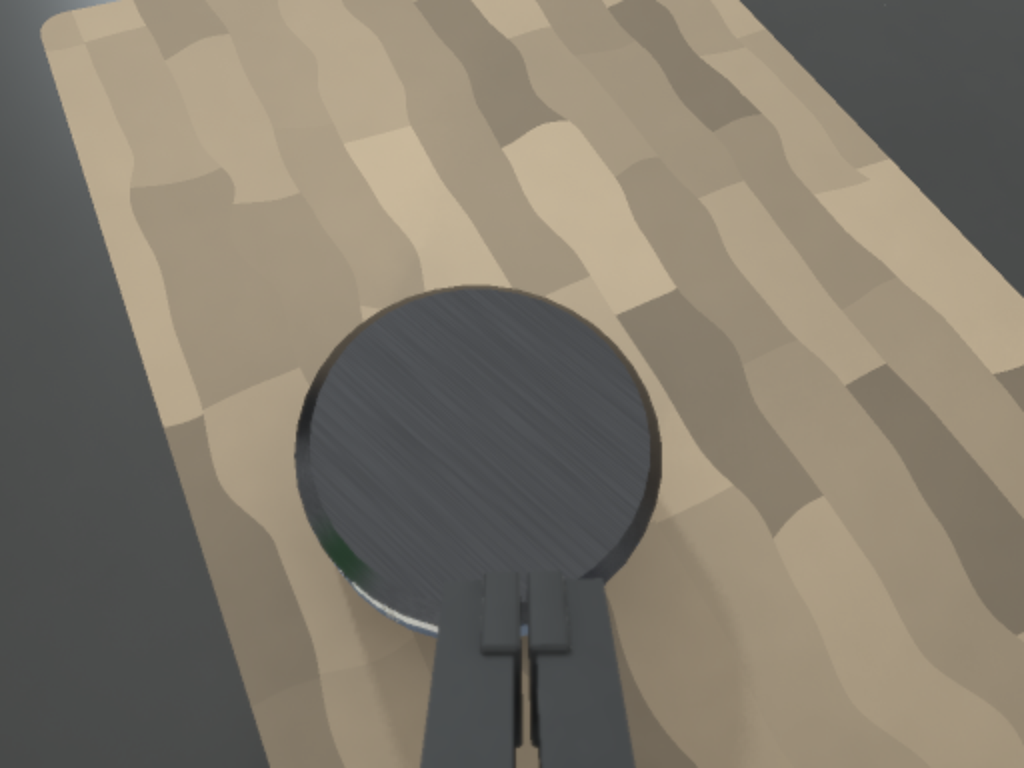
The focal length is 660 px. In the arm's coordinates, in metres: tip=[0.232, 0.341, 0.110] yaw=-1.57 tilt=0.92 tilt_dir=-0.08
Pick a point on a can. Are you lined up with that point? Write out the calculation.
Can: pixel (475, 449)
Going straight down, the gripper lands at: (498, 651)
Gap right in the picture ~ -0.008 m
Gap up in the picture ~ 0.040 m
Picture right, in the arm's axes = (cos(yaw), sin(yaw)) = (cos(-1.57), sin(-1.57)) = (0.001, -1.000)
Picture up, in the arm's axes = (-sin(yaw), cos(yaw)) = (1.000, 0.001)
Move = gap right * picture right + gap up * picture up = -0.008 * (0.001, -1.000) + 0.040 * (1.000, 0.001) = (0.040, 0.008) m
Goal = tip + move = (0.232, 0.341) + (0.040, 0.008) = (0.272, 0.349) m
Distance to move = sqrt(0.040**2 + 0.008**2) = 0.041 m
Lined up (within 0.02 m)? 0.041 >= 0.02, so no
